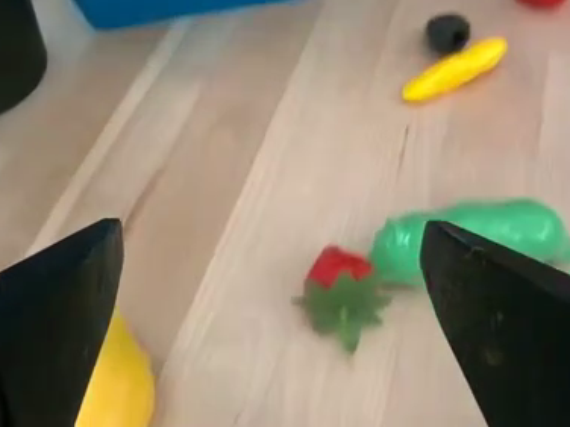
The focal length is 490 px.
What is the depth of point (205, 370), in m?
0.215
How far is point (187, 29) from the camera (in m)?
0.332
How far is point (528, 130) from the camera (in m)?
0.261
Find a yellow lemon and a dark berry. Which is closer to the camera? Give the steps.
Yellow lemon: at (120, 394), depth ≈ 18.2 cm
Dark berry: at (447, 28), depth ≈ 28.3 cm
Comparison: 18.2 < 28.3
Closer: yellow lemon
